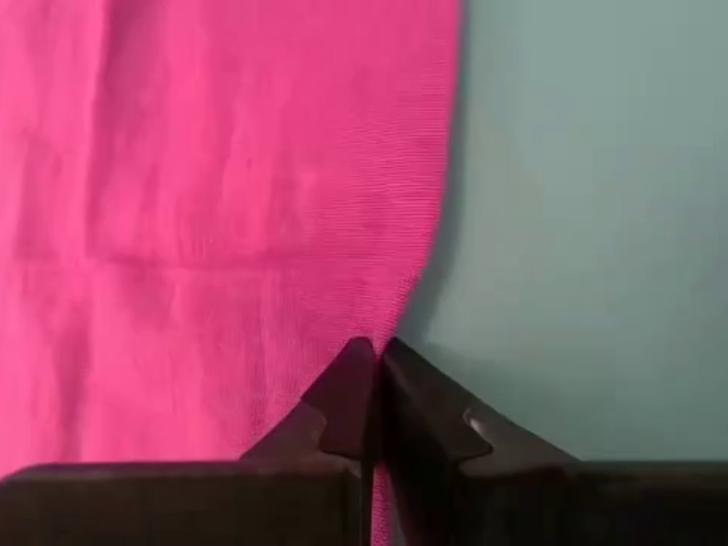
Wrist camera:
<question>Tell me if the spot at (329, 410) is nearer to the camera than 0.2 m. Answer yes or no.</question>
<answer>yes</answer>
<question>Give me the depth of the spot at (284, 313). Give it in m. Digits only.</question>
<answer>0.113</answer>
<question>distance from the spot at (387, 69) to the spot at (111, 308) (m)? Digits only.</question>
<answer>0.095</answer>
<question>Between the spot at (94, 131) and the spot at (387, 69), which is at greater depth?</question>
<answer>spot at (94, 131)</answer>
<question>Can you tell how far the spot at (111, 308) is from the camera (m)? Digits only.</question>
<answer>0.130</answer>
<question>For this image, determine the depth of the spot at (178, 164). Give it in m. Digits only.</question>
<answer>0.128</answer>
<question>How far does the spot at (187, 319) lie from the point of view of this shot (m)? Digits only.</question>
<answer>0.122</answer>
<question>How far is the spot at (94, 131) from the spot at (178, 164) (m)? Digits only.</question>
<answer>0.033</answer>
